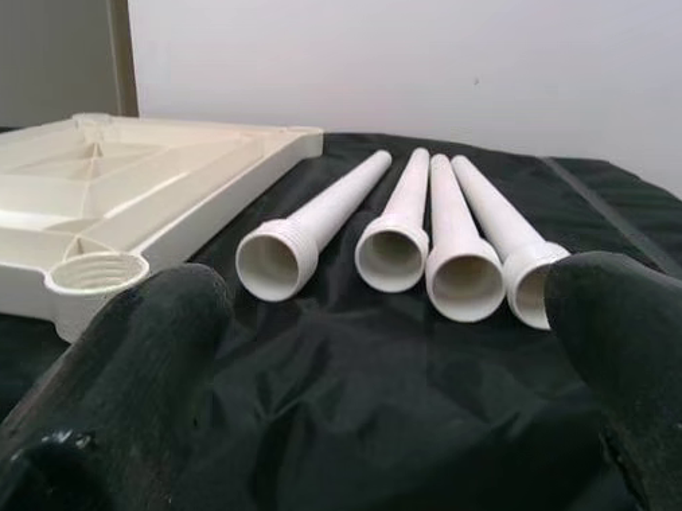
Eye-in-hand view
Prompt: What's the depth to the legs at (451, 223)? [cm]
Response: 31.5

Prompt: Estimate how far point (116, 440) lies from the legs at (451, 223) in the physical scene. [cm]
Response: 27.1

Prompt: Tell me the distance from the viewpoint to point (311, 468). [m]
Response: 0.214

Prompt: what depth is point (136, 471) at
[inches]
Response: 2.6

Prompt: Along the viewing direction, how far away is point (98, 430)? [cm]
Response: 6.1

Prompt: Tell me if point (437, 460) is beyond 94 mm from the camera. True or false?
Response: True.

